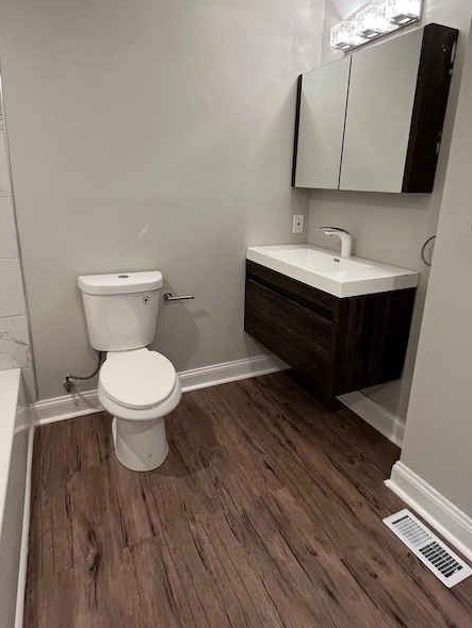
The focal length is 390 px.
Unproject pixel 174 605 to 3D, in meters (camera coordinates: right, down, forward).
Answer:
(-0.20, 0.92, 1.33)

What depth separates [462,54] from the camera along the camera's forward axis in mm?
1448

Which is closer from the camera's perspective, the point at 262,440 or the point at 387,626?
the point at 387,626

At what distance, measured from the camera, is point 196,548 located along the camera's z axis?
4.94ft

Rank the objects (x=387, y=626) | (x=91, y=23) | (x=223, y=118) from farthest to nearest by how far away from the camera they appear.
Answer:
(x=223, y=118), (x=91, y=23), (x=387, y=626)

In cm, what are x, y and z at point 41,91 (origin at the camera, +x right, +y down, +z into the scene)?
(-88, -101, 161)

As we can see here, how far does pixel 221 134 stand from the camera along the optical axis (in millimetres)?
2028

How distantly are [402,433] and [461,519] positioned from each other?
0.53m

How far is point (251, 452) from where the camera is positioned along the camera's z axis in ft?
6.47

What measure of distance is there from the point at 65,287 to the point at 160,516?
3.77ft

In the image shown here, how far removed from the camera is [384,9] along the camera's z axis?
63.9 inches

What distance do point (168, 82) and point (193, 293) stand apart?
1134mm

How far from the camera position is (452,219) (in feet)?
4.45

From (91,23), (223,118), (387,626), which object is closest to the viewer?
(387,626)

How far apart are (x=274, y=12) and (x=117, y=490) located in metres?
2.48

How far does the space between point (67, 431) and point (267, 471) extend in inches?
41.9

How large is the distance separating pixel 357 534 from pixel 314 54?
2.38 meters

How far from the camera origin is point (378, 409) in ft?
7.01

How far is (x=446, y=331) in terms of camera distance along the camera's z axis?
1447 mm

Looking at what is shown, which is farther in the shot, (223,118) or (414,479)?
(223,118)

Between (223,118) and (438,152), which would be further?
(223,118)

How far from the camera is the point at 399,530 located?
160 cm

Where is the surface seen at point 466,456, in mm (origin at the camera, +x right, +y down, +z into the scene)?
(814, 493, 1467)
